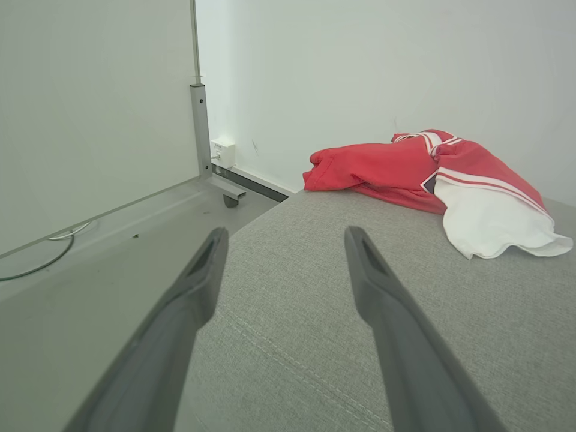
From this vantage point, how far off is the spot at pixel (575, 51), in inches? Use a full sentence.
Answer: The distance between the lens and the spot at pixel (575, 51) is 19.9 inches.
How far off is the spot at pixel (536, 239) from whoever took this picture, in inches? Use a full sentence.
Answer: From where the picture was taken, the spot at pixel (536, 239) is about 12.1 inches away.
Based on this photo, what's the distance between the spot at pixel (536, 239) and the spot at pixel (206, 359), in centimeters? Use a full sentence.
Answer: The vector from the spot at pixel (536, 239) to the spot at pixel (206, 359) has a length of 35.7 centimeters.
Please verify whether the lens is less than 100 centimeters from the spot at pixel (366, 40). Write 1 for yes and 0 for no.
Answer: 1
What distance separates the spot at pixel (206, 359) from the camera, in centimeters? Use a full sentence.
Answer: The spot at pixel (206, 359) appears at a camera distance of 23.7 centimeters.
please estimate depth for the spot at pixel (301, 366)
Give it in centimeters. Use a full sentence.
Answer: The camera is separated from the spot at pixel (301, 366) by 22.6 centimeters.
